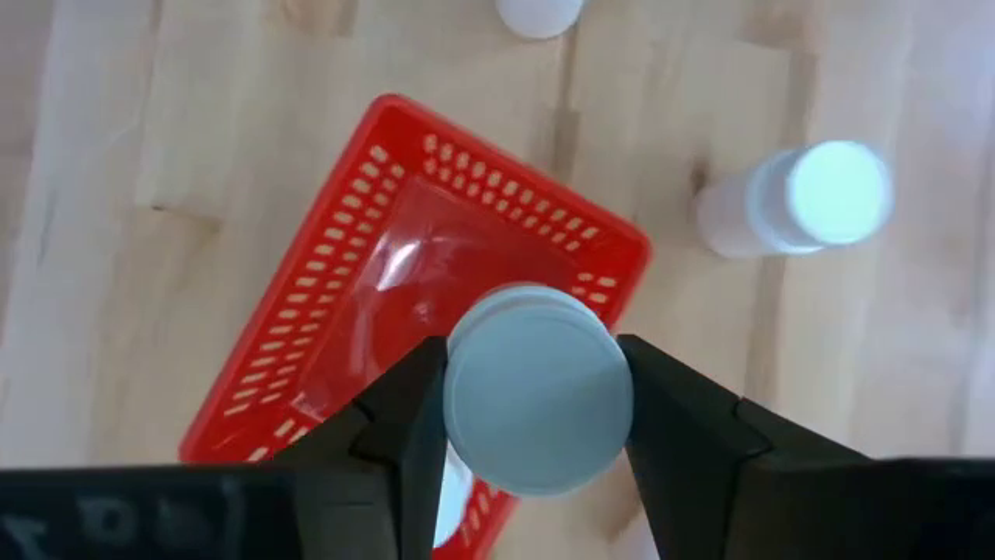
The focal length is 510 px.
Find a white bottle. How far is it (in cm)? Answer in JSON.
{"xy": [810, 203], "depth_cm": 17.1}
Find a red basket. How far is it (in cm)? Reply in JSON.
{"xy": [429, 195], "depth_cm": 23.3}
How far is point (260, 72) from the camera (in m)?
0.232
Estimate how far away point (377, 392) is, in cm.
7.7
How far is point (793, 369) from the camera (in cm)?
24.2
